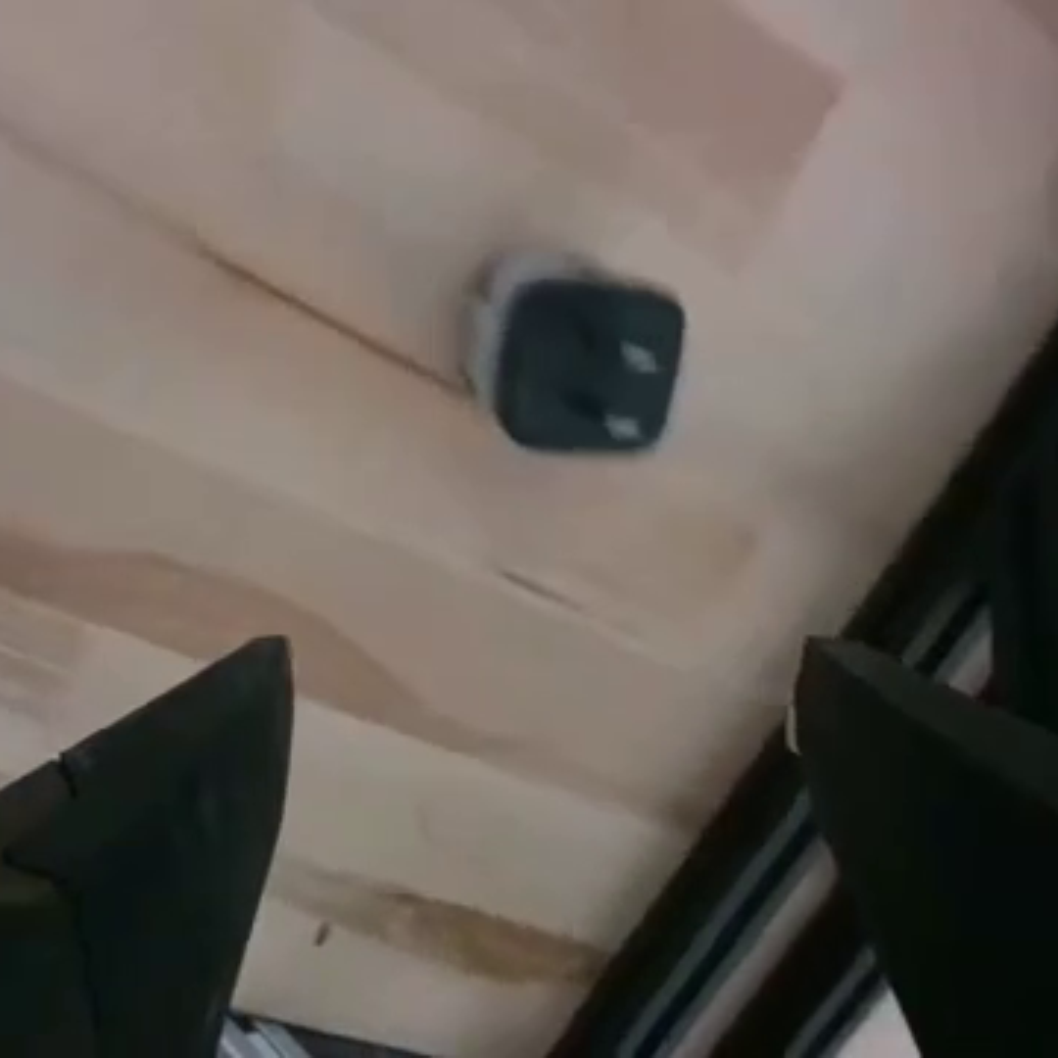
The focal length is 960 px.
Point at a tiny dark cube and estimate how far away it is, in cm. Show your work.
Pixel: (580, 357)
Endpoints: (465, 334), (676, 376)
Size in pixels = √((676 − 465)² + (376 − 334)²) = 215 px
Actual size ≈ 4.3 cm
Depth = focal length × actual size ÷ size in pixels = 960 × 4.3 ÷ 215 = 19.2 cm
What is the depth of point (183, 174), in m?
0.18
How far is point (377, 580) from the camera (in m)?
0.21
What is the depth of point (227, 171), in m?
0.18
